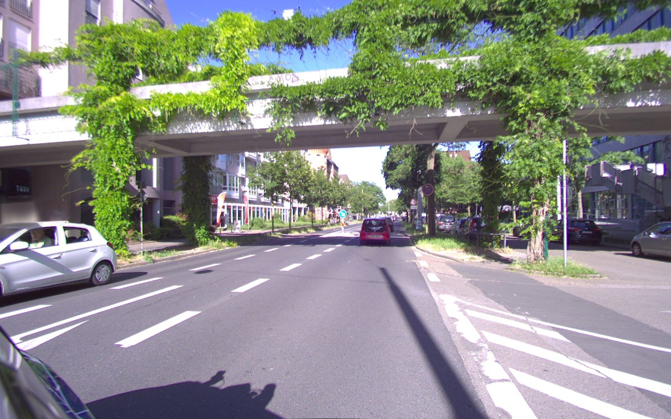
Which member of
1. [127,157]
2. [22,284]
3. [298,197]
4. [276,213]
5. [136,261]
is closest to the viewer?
[22,284]

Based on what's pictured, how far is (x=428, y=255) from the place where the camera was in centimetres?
1503

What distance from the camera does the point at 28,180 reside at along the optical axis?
78.2ft

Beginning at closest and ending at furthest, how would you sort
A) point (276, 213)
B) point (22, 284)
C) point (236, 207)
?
point (22, 284), point (236, 207), point (276, 213)

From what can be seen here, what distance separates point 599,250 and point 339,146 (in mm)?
15292

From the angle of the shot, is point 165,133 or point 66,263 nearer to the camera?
point 66,263

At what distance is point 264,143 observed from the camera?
52.9 ft

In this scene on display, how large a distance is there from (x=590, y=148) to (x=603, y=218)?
39662mm

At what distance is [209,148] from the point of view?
16.7 metres

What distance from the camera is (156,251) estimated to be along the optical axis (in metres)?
16.8

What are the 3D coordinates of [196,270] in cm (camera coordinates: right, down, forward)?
(-425, 193, 1110)

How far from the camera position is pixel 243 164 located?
4521 cm

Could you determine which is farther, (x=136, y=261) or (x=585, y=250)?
(x=585, y=250)

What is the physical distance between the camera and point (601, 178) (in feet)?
68.2

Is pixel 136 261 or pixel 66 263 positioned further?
pixel 136 261

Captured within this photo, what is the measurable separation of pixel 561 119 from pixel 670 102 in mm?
3278

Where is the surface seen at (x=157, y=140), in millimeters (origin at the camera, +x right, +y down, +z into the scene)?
(-6724, -2548, 13559)

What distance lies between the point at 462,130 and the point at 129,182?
39.2ft

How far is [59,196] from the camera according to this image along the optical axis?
19621 millimetres

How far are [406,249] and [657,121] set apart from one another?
11261mm

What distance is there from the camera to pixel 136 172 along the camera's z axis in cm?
1278

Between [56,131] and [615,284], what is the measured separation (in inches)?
763

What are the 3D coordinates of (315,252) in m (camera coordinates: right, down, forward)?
(-0.73, 2.04, 16.60)
